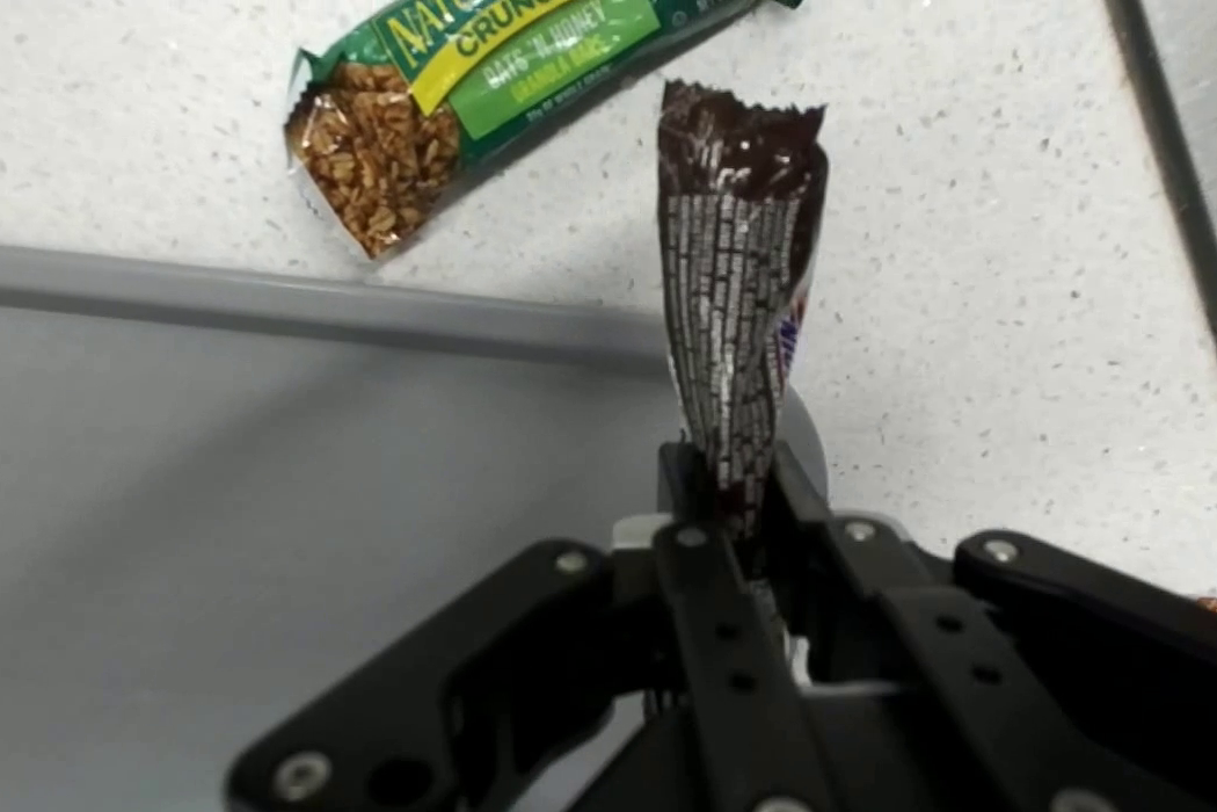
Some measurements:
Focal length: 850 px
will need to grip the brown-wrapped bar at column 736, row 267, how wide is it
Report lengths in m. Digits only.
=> 0.023
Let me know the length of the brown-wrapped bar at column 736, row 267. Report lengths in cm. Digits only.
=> 7.3
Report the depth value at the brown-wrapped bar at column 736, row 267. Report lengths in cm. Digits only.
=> 13.7
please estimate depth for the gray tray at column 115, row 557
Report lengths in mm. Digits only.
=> 271
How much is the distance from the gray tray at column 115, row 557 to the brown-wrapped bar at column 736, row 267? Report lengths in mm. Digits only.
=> 230
